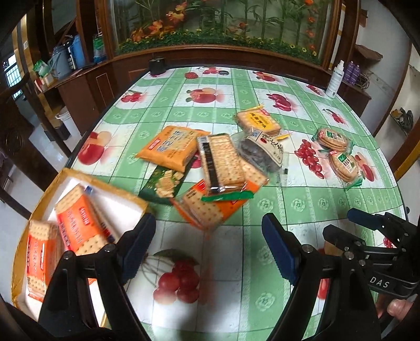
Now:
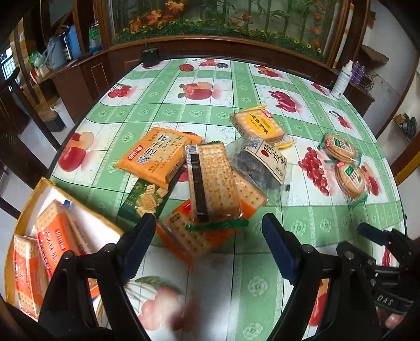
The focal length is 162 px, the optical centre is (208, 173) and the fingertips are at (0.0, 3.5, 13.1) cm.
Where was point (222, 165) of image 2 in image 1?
[229, 151]
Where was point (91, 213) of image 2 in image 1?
[113, 193]
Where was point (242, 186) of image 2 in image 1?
[246, 168]
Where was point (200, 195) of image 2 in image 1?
[213, 172]
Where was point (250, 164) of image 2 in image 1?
[252, 149]
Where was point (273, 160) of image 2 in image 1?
[271, 146]
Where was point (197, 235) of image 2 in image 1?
[210, 207]
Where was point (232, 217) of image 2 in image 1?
[239, 189]
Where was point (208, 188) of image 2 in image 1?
[219, 167]
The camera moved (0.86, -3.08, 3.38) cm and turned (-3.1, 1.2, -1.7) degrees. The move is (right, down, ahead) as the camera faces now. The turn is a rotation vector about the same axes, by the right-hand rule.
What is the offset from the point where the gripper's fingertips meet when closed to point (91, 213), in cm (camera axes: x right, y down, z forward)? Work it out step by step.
Match in image 1: (113, 193)
Lens distortion: too large to triangulate
Estimated depth: about 12.5 cm
Right of the camera: about -11.5 cm
Down from the camera: about 4.0 cm
Offset = (right, down, depth) - fingertips = (-11.5, 4.0, 12.5) - (0.0, 3.5, 13.1) = (-11.5, 0.5, -0.6) cm
Between the fingers? no
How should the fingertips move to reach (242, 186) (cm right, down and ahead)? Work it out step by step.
Match in image 1: (246, 168)
Lens distortion: small
Without the rotation = (246, 168) rotated by (3.1, -1.2, 1.7) degrees = (243, 160)
Parallax in y = 160 - 186 = -26 px
Pixels from centre = 160 - 173 = -13 px
Depth = (focal length * move down - pixels from centre * move ahead) / parallax = (162 * (-3.08) - (-13) * 3.38) / (-26) = (-498.96 - (-43.94)) / (-26) = -455.02 / (-26) = 17.5 cm
Right of the camera = (x - centre x) * depth / focal length = (242 - 208) * 17.5 / 162 = 3.7 cm
Down from the camera = (y - centre y) * depth / focal length = (186 - 173) * 17.5 / 162 = 1.4 cm
Offset = (right, down, depth) - fingertips = (3.7, 1.4, 17.5) - (0.0, 3.5, 13.1) = (3.7, -2.1, 4.4) cm
Between the fingers? no
